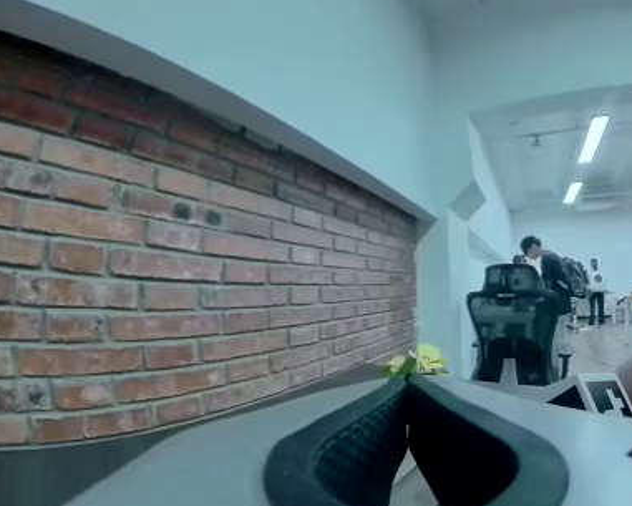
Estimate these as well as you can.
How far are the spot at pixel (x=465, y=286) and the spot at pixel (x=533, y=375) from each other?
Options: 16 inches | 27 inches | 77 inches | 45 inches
27 inches

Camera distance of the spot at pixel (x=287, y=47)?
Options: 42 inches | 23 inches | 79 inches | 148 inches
23 inches

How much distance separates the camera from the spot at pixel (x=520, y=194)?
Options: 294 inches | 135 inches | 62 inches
135 inches

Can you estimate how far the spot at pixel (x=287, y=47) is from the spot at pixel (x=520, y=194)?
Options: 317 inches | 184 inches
184 inches

